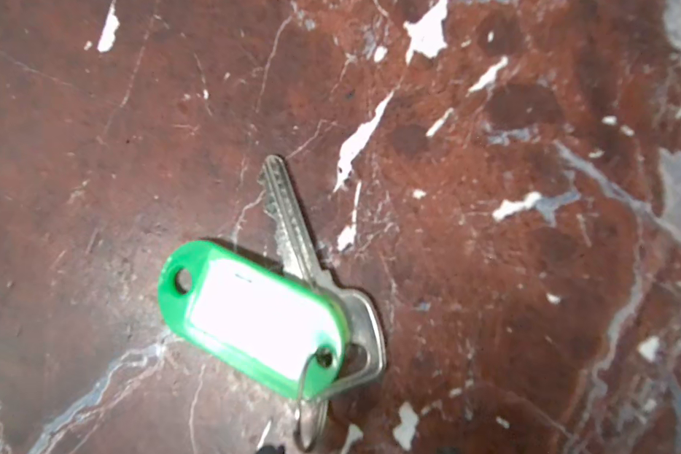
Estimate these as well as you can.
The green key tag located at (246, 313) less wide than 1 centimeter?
No.

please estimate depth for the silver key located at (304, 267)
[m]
0.114 meters.

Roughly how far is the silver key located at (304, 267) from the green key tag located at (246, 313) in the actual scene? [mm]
16 millimeters.

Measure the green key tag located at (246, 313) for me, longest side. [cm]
4.7 centimeters.

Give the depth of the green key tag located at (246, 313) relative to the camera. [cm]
11.0 centimeters.

